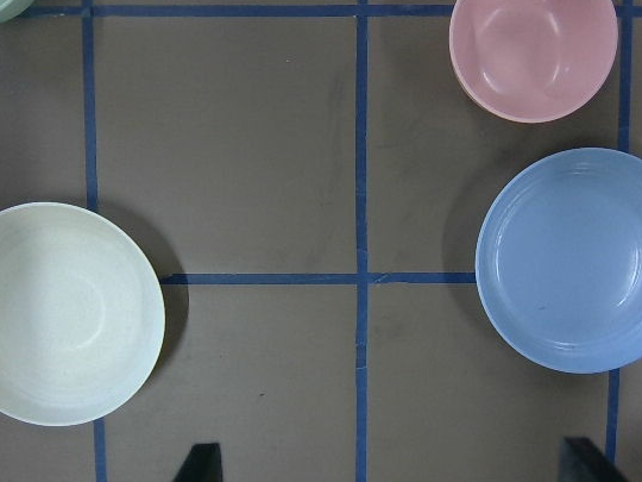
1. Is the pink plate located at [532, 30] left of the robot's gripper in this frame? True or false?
False
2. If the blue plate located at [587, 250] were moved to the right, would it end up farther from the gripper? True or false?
True
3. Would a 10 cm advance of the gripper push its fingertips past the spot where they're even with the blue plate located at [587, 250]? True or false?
False
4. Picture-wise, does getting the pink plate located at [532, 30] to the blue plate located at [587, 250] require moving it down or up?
Down
